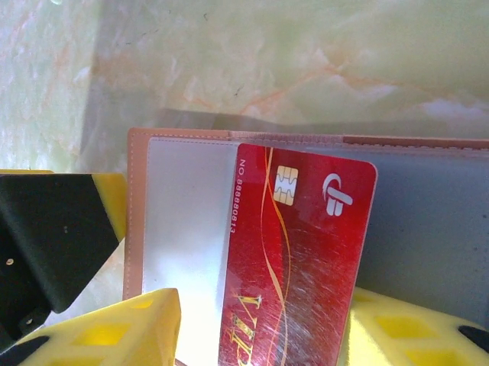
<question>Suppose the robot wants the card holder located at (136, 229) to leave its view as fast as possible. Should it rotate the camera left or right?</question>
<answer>Right</answer>
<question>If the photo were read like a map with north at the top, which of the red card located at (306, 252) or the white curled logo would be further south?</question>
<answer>The red card</answer>
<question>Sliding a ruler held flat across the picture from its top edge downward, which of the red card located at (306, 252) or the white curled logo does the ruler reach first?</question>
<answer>The white curled logo</answer>
